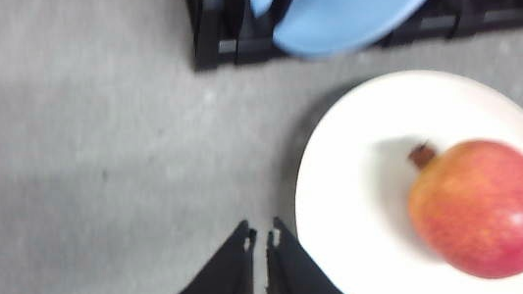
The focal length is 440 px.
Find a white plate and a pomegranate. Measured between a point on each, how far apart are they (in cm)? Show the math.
White plate: pixel (357, 216), depth: about 29.4 cm
Pomegranate: pixel (485, 208), depth: about 23.4 cm
Offset in the image plane: about 5.6 cm
Depth offset = 29.4 - 23.4 = 6.0 cm
Total distance = sqrt(offset in the image plane^2 + depth offset^2) = sqrt(5.6^2 + 6.0^2) = 8.2 cm
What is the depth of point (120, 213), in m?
0.270
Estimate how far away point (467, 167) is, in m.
0.250
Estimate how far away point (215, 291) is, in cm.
8.7
